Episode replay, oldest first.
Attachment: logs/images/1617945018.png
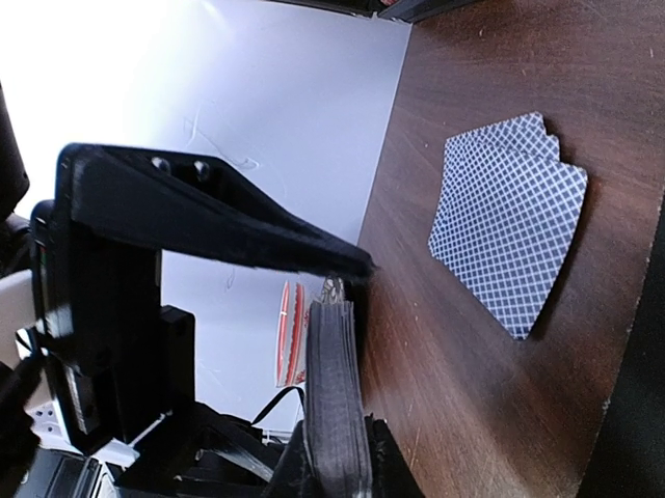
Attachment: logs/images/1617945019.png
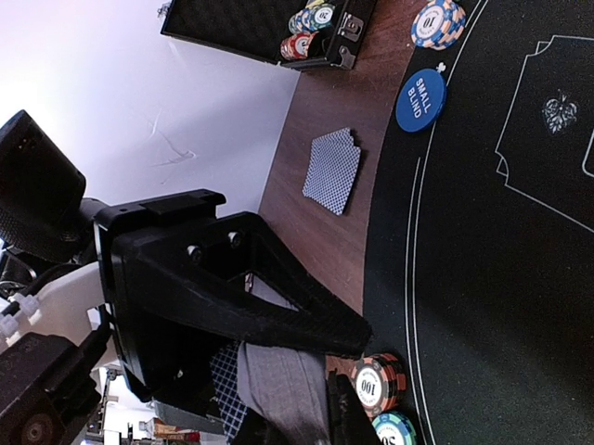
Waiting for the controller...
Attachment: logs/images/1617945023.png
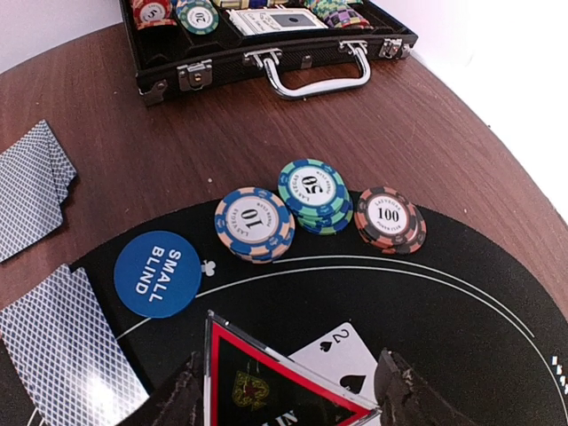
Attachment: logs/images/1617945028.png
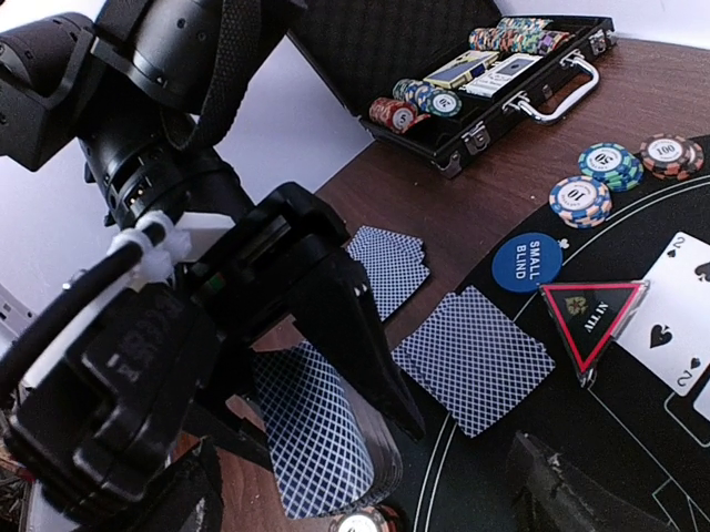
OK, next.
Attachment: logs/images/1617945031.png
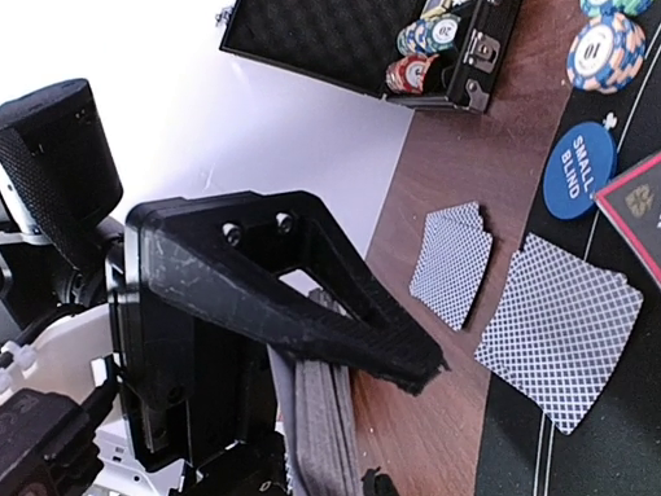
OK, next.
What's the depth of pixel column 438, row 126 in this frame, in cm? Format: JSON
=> {"estimate_cm": 39.0}
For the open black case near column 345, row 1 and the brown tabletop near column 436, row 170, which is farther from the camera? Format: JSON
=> {"estimate": "open black case"}
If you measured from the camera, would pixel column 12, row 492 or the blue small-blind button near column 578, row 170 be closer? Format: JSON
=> {"estimate": "pixel column 12, row 492"}
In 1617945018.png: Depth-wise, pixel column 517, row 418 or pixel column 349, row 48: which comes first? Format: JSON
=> {"estimate": "pixel column 517, row 418"}
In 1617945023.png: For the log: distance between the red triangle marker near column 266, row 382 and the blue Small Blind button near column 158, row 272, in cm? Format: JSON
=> {"estimate_cm": 8.9}
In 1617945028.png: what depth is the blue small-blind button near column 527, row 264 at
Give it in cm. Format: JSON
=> {"estimate_cm": 22.8}
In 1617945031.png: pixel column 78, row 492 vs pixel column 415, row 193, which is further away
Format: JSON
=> {"estimate": "pixel column 415, row 193"}
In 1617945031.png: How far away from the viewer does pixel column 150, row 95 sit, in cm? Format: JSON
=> {"estimate_cm": 50.5}
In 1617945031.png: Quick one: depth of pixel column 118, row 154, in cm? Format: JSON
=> {"estimate_cm": 51.8}
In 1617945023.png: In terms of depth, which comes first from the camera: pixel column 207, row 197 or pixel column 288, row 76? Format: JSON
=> {"estimate": "pixel column 207, row 197"}
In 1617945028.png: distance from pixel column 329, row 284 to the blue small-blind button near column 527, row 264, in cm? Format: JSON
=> {"estimate_cm": 16.5}
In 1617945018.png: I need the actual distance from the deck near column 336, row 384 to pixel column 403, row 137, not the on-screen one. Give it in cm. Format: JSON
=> {"estimate_cm": 23.6}
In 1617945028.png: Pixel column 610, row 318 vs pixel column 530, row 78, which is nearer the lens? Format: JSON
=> {"estimate": "pixel column 610, row 318"}
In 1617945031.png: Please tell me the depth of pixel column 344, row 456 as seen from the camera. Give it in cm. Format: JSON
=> {"estimate_cm": 7.2}
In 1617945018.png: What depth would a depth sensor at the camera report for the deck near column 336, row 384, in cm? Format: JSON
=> {"estimate_cm": 8.7}
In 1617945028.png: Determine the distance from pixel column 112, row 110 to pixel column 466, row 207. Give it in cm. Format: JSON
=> {"estimate_cm": 26.3}
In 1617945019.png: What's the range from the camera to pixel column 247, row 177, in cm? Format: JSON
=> {"estimate_cm": 57.5}
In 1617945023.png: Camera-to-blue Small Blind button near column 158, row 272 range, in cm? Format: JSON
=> {"estimate_cm": 14.6}
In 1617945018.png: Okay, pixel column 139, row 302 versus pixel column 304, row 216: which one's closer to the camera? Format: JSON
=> {"estimate": "pixel column 139, row 302"}
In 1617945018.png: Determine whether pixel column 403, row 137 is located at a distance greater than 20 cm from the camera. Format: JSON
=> {"estimate": true}
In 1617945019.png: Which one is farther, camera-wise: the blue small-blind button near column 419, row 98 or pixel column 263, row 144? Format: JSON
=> {"estimate": "pixel column 263, row 144"}
